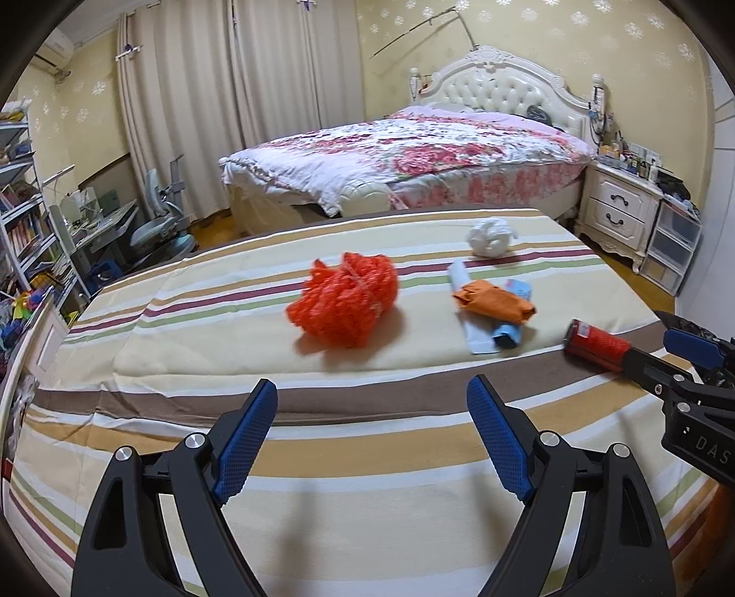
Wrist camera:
- Please work out how wide the red plastic bag at 343,301 is. Answer in mm. Roughly is fine. Return JSON.
- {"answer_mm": 58}
- Depth reading at the red plastic bag at 343,301 (mm)? Roughly is fine. Return JSON.
- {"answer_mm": 172}
- Depth reading at the white tissue ball at 491,237 (mm)? Roughly is fine. Return JSON.
- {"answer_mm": 244}
- Report the depth value at the orange paper at 481,297. Answer in mm. Roughly is fine. Return JSON.
- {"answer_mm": 182}
